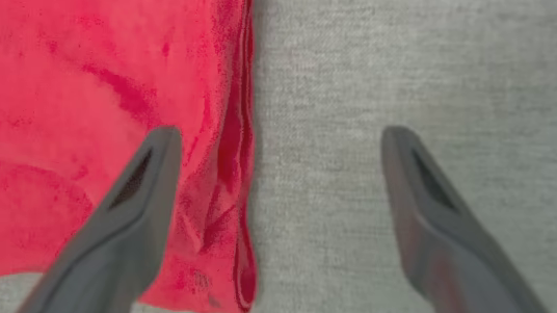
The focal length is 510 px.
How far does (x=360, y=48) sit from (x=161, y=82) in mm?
65

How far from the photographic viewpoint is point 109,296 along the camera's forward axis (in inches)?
2.94

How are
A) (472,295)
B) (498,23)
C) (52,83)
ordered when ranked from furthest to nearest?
1. (52,83)
2. (498,23)
3. (472,295)

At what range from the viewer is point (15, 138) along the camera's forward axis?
0.180 metres

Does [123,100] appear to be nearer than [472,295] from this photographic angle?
No

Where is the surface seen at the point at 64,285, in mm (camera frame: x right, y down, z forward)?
(-30, 18, 72)

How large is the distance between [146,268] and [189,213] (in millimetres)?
74

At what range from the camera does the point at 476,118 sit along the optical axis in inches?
6.02

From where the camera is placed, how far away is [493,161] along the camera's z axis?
0.504 feet

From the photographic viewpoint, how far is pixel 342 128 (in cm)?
16.3

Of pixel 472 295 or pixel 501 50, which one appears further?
pixel 501 50

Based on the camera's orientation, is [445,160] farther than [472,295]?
Yes

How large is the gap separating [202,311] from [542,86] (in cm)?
12.7

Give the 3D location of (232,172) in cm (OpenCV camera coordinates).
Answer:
(-1.5, 0.5, 16.6)

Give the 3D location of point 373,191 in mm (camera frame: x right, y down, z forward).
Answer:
(30, 11, 163)

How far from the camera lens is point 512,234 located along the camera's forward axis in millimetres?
155

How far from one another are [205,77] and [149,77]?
0.82 inches

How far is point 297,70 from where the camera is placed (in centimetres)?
16.4

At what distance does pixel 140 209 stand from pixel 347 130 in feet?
0.298

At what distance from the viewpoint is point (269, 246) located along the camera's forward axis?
0.175 m

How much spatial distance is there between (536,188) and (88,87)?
145 mm

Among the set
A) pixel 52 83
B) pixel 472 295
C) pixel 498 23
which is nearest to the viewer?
pixel 472 295

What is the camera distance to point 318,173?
167 mm
